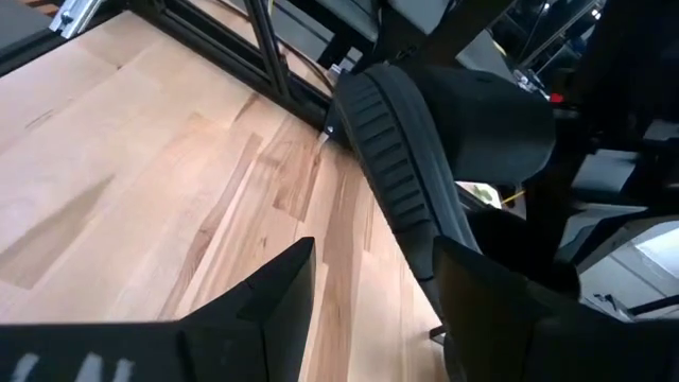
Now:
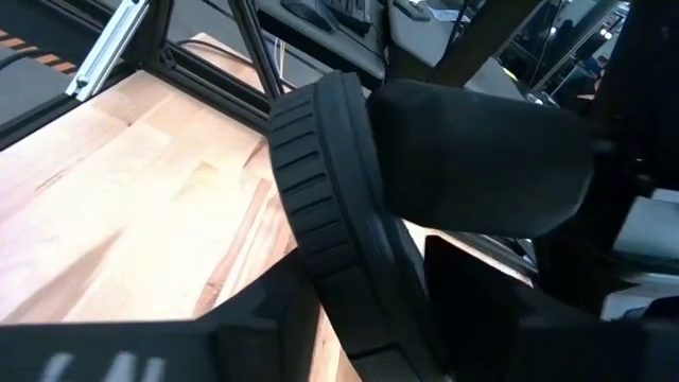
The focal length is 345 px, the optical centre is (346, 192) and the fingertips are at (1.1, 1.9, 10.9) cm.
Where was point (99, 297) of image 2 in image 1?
[95, 238]
